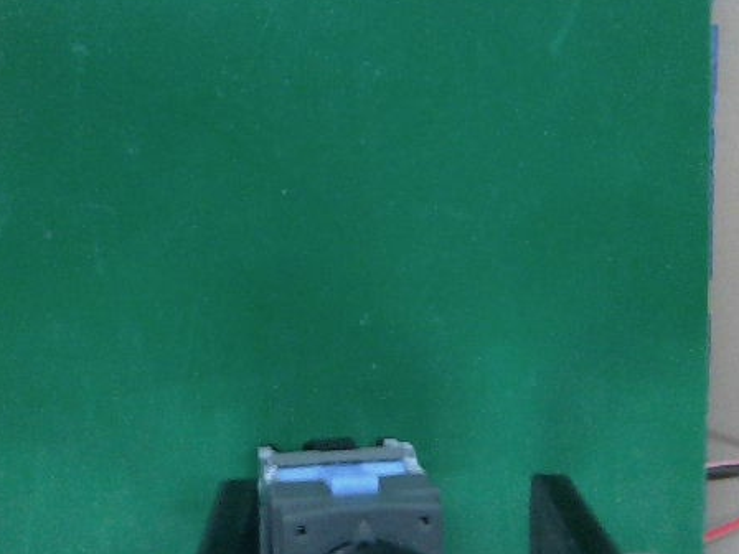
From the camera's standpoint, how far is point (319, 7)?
15.7 centimetres

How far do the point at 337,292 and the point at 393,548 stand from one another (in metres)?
0.052

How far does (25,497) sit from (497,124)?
12.5cm

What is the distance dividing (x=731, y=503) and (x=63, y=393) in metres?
0.203

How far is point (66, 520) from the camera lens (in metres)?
0.157

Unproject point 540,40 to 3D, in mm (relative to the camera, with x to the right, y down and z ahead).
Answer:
(36, -50, 162)

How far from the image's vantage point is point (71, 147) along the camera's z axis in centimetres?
15.2

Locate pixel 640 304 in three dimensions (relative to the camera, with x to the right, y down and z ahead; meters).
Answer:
(0.059, 0.006, 0.169)

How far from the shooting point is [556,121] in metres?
0.164

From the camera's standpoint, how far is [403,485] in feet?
0.482

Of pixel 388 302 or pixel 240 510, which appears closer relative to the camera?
pixel 240 510

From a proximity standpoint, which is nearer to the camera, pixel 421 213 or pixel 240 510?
pixel 240 510

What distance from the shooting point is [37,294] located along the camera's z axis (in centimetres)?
15.3

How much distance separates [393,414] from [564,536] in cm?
4.6

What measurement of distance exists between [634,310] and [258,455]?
0.086 meters

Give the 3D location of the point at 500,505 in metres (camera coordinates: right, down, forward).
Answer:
(0.028, 0.049, 0.168)

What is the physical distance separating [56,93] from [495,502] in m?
0.125

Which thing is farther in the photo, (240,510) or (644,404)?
(644,404)

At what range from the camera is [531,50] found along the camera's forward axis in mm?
162

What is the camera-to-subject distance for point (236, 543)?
0.418ft

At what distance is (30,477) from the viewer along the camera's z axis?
156 mm
